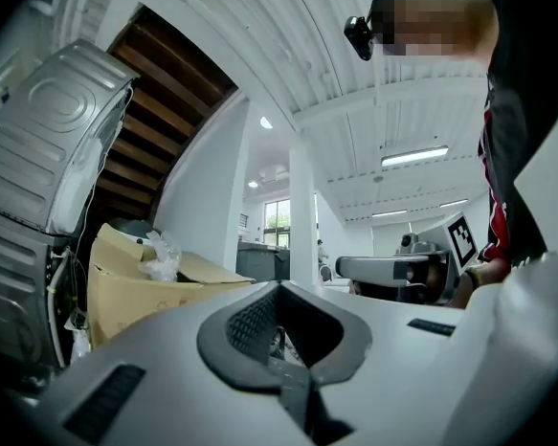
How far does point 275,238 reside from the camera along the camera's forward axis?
4350 millimetres

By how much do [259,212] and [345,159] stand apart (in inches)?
117.91

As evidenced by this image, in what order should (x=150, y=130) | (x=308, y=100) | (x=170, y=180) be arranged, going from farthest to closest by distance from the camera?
(x=170, y=180)
(x=308, y=100)
(x=150, y=130)

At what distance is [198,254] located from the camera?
891 millimetres

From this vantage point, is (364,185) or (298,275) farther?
(364,185)

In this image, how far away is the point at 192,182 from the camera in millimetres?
1226

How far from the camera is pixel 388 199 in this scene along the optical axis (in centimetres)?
382.9

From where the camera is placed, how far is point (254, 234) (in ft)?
14.292

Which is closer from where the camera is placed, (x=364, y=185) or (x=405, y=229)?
(x=364, y=185)

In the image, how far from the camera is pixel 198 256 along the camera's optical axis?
86.1 centimetres

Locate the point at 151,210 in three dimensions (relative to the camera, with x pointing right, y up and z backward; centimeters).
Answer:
(-173.8, 15.6, -157.1)

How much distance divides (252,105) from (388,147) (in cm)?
222.9

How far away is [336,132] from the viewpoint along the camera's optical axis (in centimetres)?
180.3

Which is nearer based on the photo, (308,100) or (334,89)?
(334,89)

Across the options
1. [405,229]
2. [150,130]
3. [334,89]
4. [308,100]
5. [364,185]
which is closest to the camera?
[150,130]

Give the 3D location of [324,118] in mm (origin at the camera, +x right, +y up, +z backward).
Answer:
(547, 1211, -1406)

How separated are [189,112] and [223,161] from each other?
2.583 ft

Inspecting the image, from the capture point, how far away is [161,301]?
295mm

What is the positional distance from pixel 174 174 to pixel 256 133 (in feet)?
5.138

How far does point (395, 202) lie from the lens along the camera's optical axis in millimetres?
3822

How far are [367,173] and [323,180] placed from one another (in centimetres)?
98.5

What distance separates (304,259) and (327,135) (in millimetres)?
1782

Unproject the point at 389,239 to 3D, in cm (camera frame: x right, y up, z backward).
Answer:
(402.1, -65.3, -459.7)
